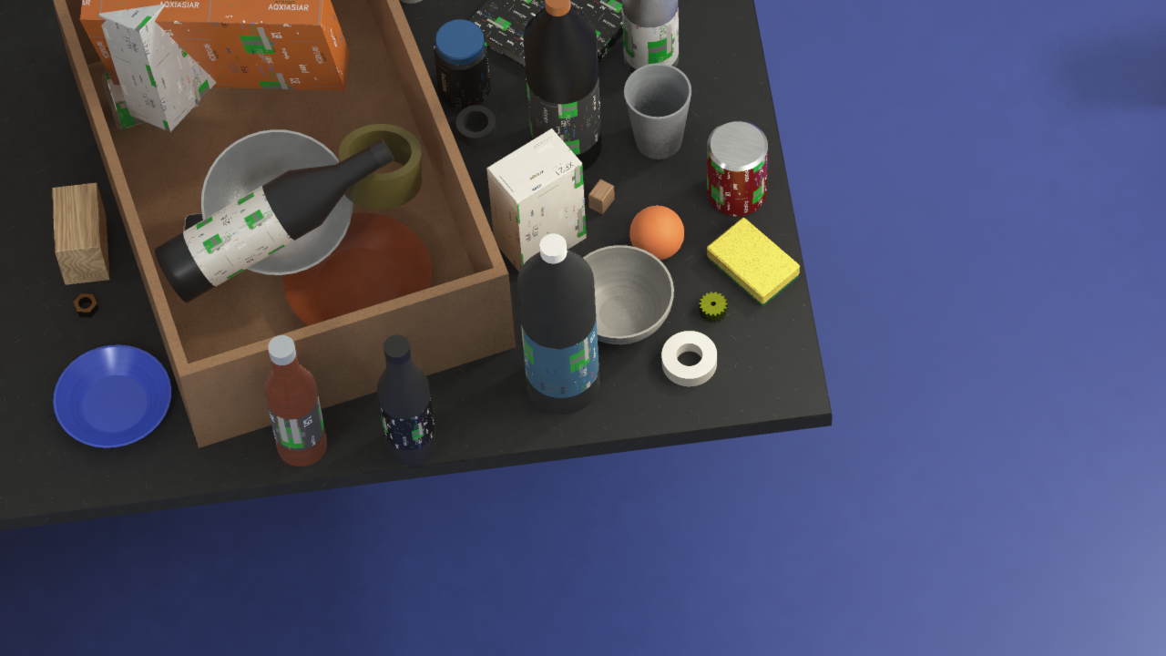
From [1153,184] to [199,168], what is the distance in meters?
1.600

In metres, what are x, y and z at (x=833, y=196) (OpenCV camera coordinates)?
(0.380, -0.199, 5.123)

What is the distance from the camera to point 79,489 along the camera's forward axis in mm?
4020

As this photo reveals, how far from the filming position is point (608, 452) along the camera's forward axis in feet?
13.292

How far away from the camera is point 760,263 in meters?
4.121

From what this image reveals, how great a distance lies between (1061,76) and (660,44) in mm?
1178

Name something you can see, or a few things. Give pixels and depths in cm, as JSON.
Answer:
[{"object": "jar", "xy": [462, 64], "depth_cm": 419.7}, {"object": "block", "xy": [601, 196], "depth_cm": 417.2}]

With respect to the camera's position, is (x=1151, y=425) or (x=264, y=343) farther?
(x=1151, y=425)

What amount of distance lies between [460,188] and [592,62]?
0.722ft

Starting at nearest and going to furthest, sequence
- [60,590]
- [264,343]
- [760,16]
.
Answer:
[264,343], [60,590], [760,16]

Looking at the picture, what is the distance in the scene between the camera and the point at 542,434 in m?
4.039

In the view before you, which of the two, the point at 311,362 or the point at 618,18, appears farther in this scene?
the point at 618,18

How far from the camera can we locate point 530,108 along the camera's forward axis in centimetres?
414.9

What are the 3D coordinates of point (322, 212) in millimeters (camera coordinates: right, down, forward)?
(-308, -137, 4013)

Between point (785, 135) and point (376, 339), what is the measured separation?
4.466 feet

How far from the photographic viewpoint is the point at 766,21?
529.3 cm

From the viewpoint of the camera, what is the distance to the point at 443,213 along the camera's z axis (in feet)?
13.780

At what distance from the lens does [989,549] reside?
4.810 meters
